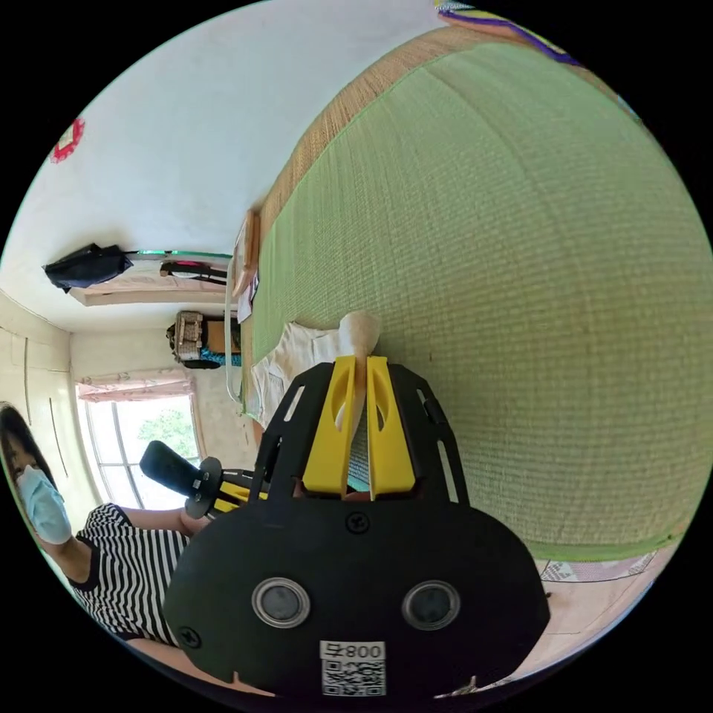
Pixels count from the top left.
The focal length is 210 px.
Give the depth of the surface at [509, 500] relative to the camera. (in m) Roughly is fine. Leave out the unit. 0.13
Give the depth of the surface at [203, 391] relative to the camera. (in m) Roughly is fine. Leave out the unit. 2.42
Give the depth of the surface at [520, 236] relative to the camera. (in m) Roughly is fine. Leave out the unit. 0.12
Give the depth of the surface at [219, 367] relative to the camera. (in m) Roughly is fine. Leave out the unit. 2.58
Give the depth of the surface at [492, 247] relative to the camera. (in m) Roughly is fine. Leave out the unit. 0.14
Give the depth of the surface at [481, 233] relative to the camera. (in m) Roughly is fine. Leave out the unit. 0.15
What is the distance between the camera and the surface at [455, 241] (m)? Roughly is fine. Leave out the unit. 0.17
